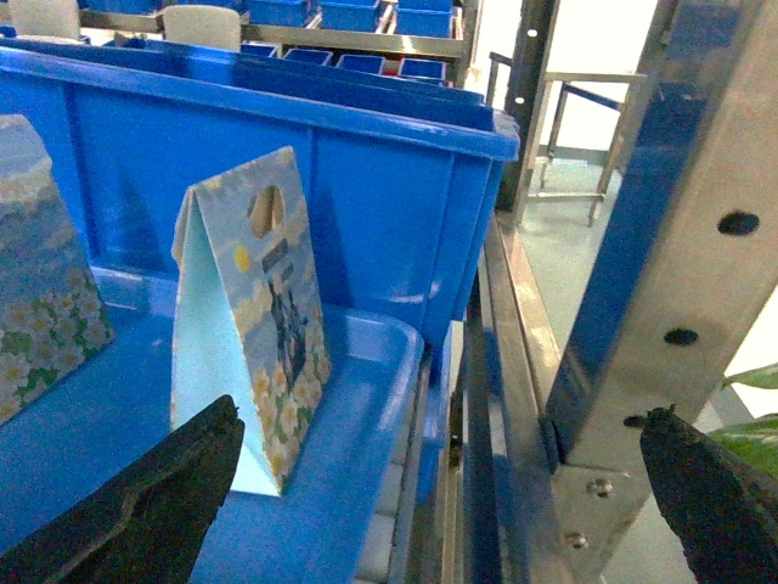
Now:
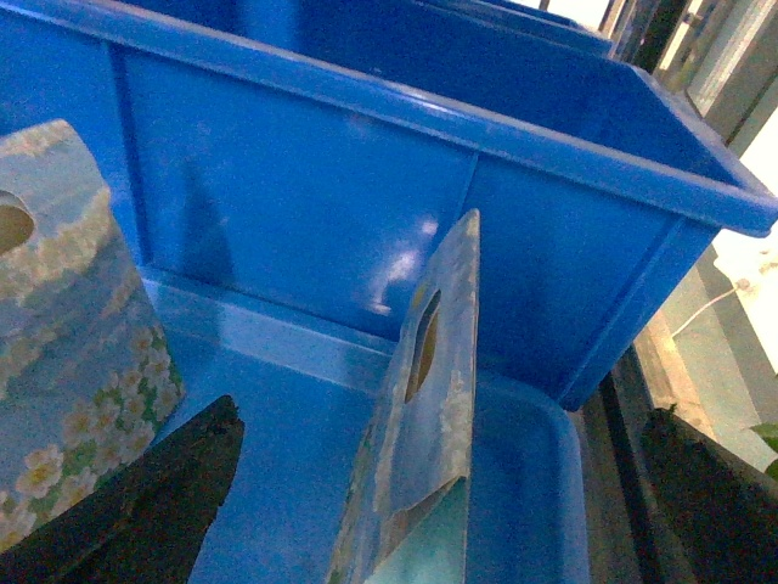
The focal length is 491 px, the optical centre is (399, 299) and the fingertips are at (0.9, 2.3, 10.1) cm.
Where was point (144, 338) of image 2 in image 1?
[76, 276]
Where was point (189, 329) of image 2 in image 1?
[127, 303]
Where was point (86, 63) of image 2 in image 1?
[48, 100]
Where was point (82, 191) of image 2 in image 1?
[30, 156]
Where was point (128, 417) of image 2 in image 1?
[60, 333]
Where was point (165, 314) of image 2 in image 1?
[108, 292]
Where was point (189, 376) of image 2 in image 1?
[119, 329]
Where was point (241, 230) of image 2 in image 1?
[163, 222]
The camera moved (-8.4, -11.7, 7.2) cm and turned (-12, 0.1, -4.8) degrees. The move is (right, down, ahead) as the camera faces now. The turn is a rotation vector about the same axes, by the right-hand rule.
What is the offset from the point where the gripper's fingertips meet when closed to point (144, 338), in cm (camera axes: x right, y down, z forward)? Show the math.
In image 1: (76, 276)
Lens distortion: small
Corrected for the turn = (76, 276) rotated by (12, -0.1, 4.8) degrees = (70, 142)
Parallax in y = 142 - 338 = -196 px
Pixels from centre = 142 - 299 = -157 px
Depth = (focal length * move down - pixels from centre * move ahead) / parallax = (491 * (-11.7) - (-157) * 7.2) / (-196) = (-5744.7 - (-1130.4)) / (-196) = -4614.3 / (-196) = 23.5 cm
Right of the camera = (x - centre x) * depth / focal length = (144 - 399) * 23.5 / 491 = -12.2 cm
Down from the camera = (y - centre y) * depth / focal length = (338 - 299) * 23.5 / 491 = 1.9 cm
From the fingertips = (right, down, depth) - fingertips = (-12.2, 1.9, 23.5) - (0.9, 2.3, 10.1) = (-13.1, -0.4, 13.4) cm
Is that point where the fingertips would close? no
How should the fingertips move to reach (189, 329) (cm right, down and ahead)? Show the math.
In image 1: (127, 303)
Lens distortion: small
Corrected for the turn = (127, 303) rotated by (12, -0.1, 4.8) degrees = (124, 175)
Parallax in y = 175 - 329 = -154 px
Pixels from centre = 175 - 299 = -124 px
Depth = (focal length * move down - pixels from centre * move ahead) / parallax = (491 * (-11.7) - (-124) * 7.2) / (-154) = (-5744.7 - (-892.8)) / (-154) = -4851.9 / (-154) = 31.5 cm
Right of the camera = (x - centre x) * depth / focal length = (189 - 399) * 31.5 / 491 = -13.5 cm
Down from the camera = (y - centre y) * depth / focal length = (329 - 299) * 31.5 / 491 = 1.9 cm
From the fingertips = (right, down, depth) - fingertips = (-13.5, 1.9, 31.5) - (0.9, 2.3, 10.1) = (-14.4, -0.4, 21.4) cm
Is that point where the fingertips would close? no
